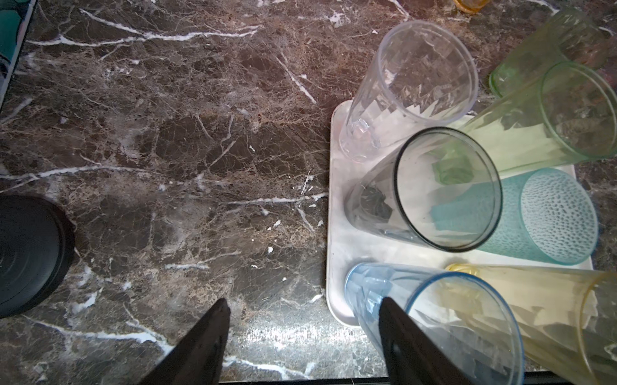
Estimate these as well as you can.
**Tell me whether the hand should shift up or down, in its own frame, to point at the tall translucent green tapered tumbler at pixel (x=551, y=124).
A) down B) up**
B) up

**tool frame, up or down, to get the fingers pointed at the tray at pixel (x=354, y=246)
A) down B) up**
A) down

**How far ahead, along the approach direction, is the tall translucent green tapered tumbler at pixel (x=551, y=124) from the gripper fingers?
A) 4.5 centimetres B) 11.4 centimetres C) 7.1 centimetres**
B) 11.4 centimetres

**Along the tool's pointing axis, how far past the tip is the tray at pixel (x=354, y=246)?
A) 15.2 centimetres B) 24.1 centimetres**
A) 15.2 centimetres

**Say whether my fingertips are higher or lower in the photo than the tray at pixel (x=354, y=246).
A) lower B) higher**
A) lower

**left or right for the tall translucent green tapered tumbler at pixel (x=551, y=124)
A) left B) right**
B) right

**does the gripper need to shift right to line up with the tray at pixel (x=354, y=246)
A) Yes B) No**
A) Yes

